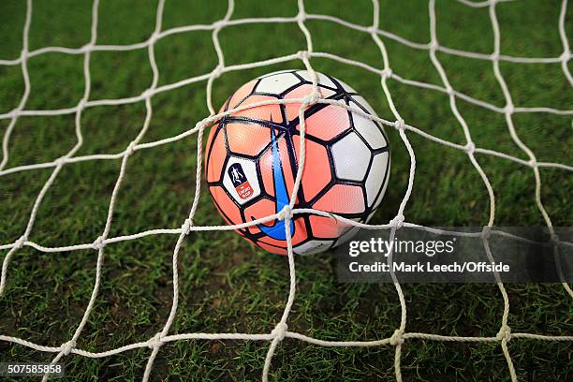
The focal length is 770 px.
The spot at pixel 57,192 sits 119.4 cm from the camera.
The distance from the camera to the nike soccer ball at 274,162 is 91.7 cm.
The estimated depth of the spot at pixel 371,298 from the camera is 106.8 cm.
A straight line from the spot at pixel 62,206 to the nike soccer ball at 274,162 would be 42.3 cm long.
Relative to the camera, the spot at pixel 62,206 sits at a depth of 117.8 cm.
